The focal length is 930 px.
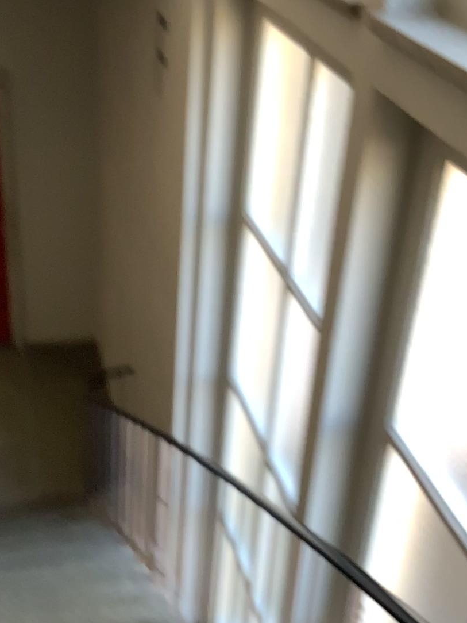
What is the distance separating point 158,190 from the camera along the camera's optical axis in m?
4.85

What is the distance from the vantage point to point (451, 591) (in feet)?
8.46

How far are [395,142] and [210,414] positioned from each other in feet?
8.86

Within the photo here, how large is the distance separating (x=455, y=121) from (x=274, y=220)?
181 centimetres

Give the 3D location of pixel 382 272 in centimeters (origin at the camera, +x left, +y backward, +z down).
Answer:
(-42, -266, -11)

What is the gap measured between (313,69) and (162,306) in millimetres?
1956

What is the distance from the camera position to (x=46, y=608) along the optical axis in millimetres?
4191

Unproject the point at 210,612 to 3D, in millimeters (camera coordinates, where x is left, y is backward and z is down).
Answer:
(93, -3715, 1220)

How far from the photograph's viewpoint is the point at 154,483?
4.59m

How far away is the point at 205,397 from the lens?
4.90 metres

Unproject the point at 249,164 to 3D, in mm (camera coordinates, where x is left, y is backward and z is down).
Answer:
(-66, -4096, -642)

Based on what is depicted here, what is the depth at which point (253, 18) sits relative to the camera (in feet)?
12.6

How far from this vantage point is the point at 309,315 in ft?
11.6

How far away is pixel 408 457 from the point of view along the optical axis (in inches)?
107

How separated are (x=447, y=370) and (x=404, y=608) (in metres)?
0.70

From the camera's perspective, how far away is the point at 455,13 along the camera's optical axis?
229 cm
